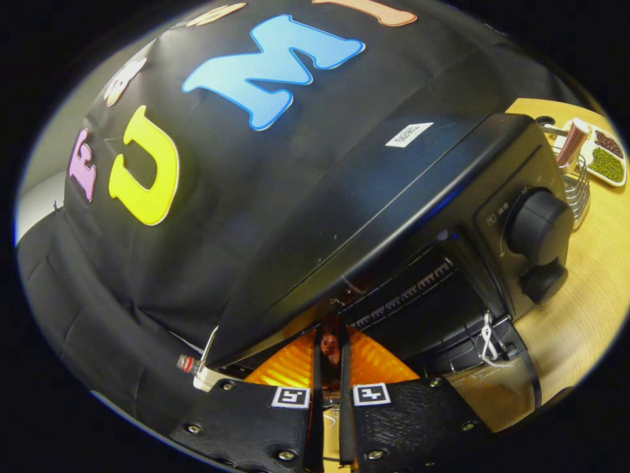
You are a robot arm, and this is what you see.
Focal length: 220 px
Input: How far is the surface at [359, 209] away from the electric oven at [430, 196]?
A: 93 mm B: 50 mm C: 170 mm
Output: B
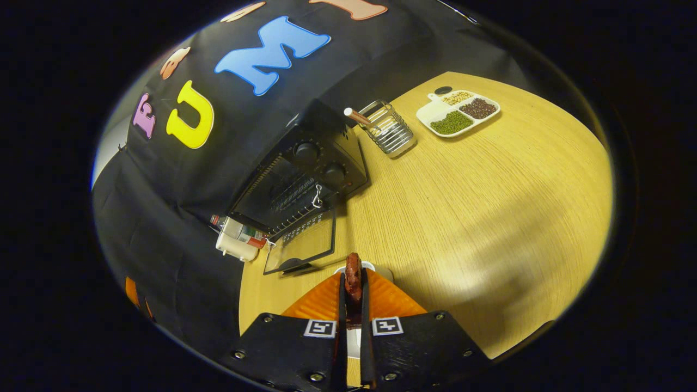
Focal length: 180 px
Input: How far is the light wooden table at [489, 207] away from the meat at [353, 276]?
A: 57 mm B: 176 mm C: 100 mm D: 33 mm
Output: B
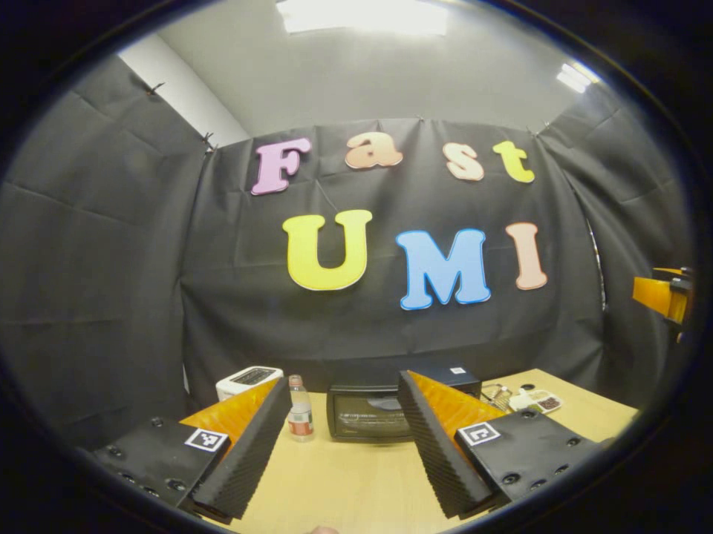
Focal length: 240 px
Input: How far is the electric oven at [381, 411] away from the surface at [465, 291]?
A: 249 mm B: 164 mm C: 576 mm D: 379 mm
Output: C
